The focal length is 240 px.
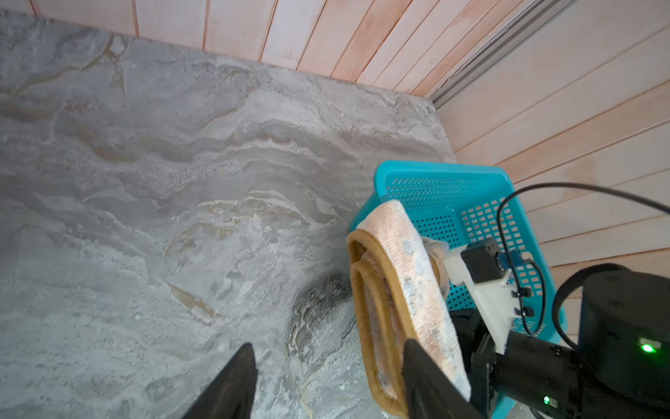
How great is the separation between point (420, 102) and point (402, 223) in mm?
487

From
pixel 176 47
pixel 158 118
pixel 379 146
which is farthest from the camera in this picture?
pixel 379 146

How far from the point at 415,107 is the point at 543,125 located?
0.26 metres

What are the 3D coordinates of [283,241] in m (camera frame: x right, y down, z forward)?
(-0.061, 0.035, 0.286)

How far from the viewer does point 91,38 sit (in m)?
0.24

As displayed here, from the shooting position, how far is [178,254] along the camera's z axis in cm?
22.5

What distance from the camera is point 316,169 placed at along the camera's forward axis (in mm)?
349

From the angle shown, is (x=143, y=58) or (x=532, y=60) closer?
(x=143, y=58)

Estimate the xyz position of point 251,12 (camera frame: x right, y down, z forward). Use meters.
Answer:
(-0.103, -0.228, 0.304)

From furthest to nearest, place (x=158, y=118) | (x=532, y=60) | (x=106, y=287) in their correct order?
(x=532, y=60), (x=158, y=118), (x=106, y=287)

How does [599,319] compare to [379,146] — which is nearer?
[599,319]

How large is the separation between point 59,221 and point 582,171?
30.13 inches

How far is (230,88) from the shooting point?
31.4 centimetres

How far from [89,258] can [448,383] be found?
261mm

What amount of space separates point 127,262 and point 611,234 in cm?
74.6

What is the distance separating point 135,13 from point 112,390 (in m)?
0.34

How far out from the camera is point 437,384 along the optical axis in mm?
70

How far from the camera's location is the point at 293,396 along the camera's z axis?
0.24 meters

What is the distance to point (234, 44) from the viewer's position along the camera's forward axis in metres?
0.33

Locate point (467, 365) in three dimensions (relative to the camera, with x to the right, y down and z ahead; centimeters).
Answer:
(13.0, 14.4, 23.9)

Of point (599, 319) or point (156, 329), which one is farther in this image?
point (156, 329)

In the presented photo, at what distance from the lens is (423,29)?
441 millimetres

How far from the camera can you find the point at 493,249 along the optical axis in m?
0.23
